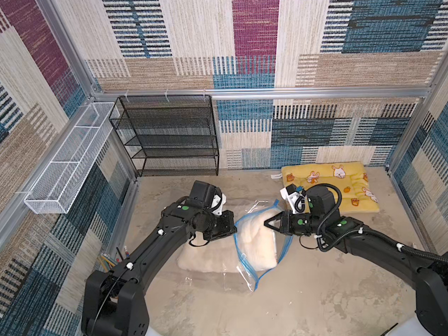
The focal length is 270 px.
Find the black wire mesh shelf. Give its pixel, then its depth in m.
(164, 136), 1.108 m
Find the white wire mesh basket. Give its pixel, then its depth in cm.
(58, 187), 71.9 cm
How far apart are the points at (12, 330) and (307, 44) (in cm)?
110.2
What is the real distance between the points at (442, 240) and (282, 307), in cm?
61.2
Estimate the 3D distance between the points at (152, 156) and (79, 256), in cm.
49.8
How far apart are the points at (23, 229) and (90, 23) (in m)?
0.604
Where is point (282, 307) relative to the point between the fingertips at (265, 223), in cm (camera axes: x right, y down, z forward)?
5.6, 27.1, 3.0
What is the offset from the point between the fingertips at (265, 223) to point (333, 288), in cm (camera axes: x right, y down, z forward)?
22.7, 22.3, 6.5
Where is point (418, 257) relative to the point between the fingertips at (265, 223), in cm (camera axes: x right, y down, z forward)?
27.0, 3.4, -32.2
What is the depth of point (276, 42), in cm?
83.7
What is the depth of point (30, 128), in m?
0.694
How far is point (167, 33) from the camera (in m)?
0.809
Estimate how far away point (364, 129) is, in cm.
111.3
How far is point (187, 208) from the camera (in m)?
0.626
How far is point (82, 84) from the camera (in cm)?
89.8
